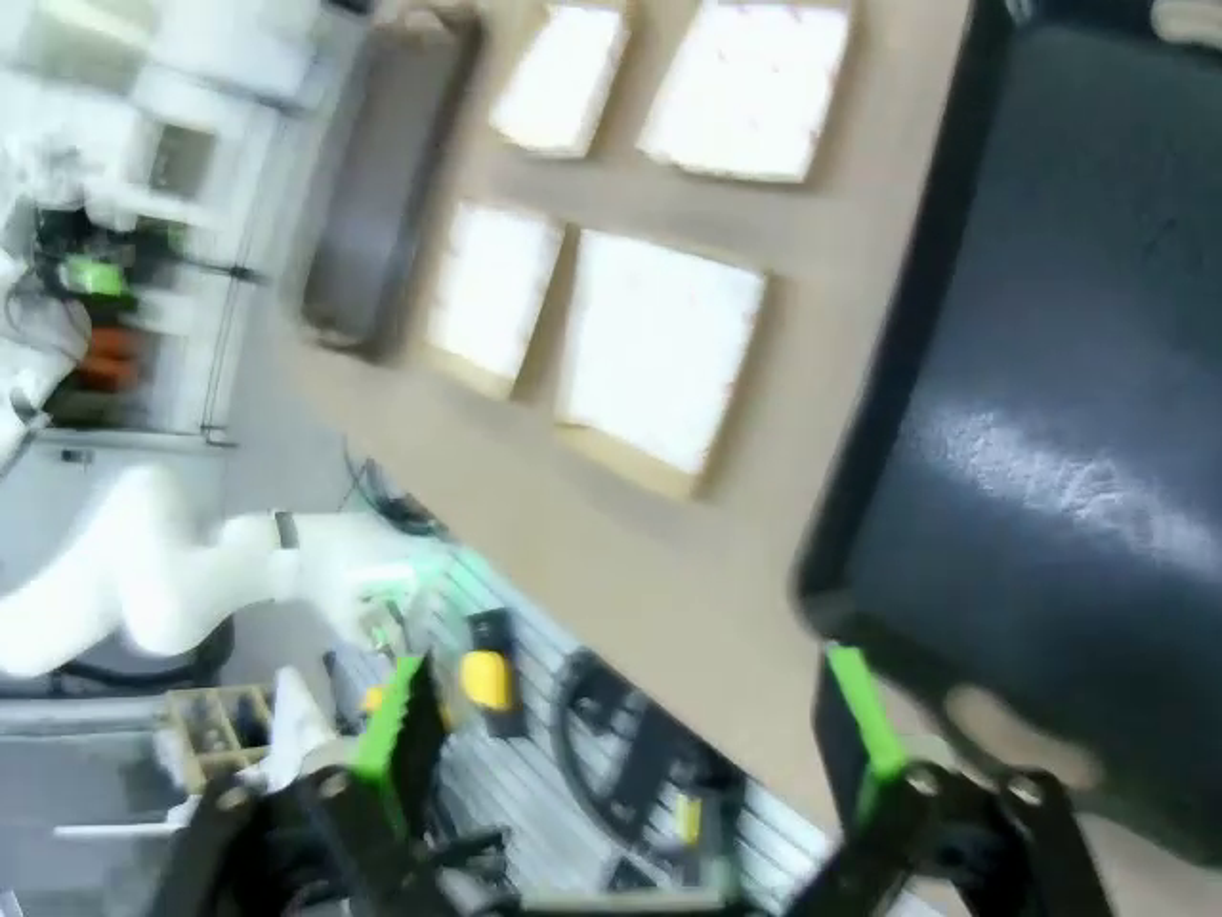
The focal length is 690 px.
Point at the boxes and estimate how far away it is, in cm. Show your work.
Location: (659, 352)
Endpoints: (618, 473), (677, 251)
Size in the image = √((677 - 618)² + (473 - 251)²) = 230 px
Real size ≈ 15.0 cm
Depth = focal length · real size / size in the image = 690 · 15.0 / 230 = 45.0 cm
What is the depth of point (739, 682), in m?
0.403
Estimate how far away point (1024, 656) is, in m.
0.284
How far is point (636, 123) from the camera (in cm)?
47.3
